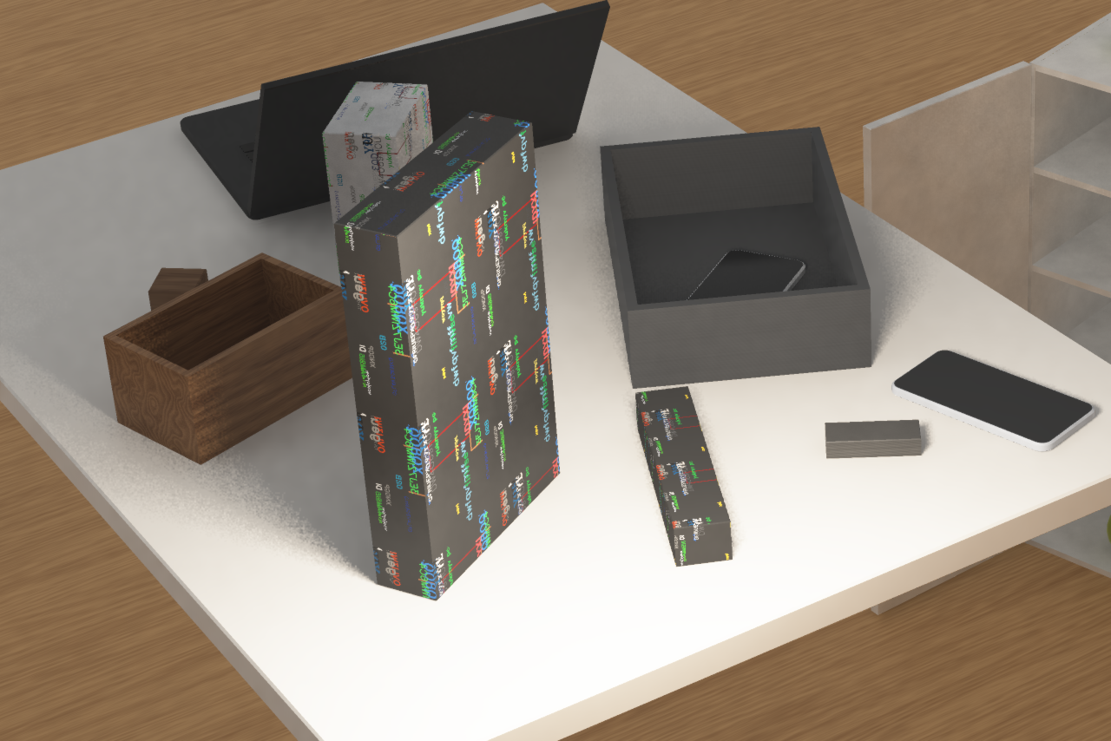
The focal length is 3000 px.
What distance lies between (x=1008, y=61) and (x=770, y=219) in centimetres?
251.0

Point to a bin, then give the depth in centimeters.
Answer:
(237, 375), 243.3 centimeters

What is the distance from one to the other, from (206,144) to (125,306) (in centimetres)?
29.3

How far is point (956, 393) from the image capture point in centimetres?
243.5

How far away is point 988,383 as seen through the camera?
244.4cm

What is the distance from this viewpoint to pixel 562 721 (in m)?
2.136

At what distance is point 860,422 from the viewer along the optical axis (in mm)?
2392

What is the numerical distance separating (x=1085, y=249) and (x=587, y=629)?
1.668 metres

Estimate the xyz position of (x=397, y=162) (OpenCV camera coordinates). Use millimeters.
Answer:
(-134, -177, 2554)

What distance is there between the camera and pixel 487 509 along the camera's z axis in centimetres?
229.0

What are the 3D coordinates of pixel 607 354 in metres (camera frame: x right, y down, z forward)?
(0.044, -0.014, 2.541)

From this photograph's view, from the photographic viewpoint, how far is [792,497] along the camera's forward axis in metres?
2.336

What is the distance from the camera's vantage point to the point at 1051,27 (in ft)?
17.169

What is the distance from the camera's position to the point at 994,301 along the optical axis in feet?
8.440

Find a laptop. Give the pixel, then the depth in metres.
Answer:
(456, 77), 2.714 metres

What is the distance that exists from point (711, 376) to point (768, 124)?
254.2 centimetres

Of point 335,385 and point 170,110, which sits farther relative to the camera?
point 170,110

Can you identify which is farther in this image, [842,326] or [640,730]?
[640,730]

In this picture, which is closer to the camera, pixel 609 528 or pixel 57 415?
pixel 609 528
